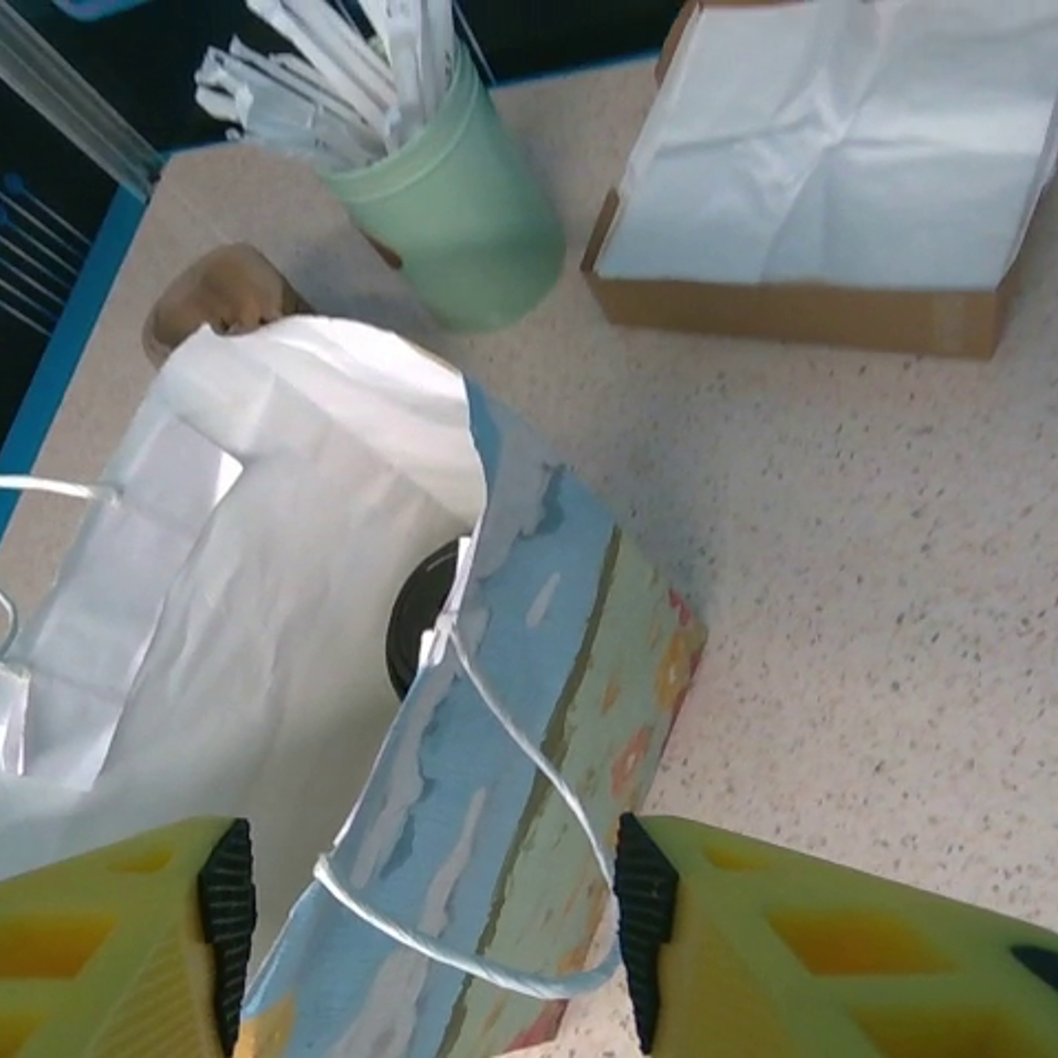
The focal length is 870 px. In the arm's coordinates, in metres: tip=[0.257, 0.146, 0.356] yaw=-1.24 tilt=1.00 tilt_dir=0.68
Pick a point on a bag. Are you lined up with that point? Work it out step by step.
Bag: pixel (263, 596)
Going straight down, the gripper lands at: (815, 931)
Offset right in the image ≈ -0.170 m
Offset up in the image ≈ 0.126 m
Image right, in the arm's axes = (cos(yaw), sin(yaw)) = (cos(-1.24), sin(-1.24)) = (0.325, -0.946)
Image up, in the arm's axes = (-sin(yaw), cos(yaw)) = (0.946, 0.325)
Move = offset right × image right + offset up × image up = -0.170 × (0.325, -0.946) + 0.126 × (0.946, 0.325) = (0.064, 0.202) m
Target = tip + move = (0.257, 0.146) + (0.064, 0.202) = (0.321, 0.348) m
Length of the move = √(0.064² + 0.202²) = 0.212 m
Lined up (within 0.02 m)? 0.212 ≥ 0.02, so no
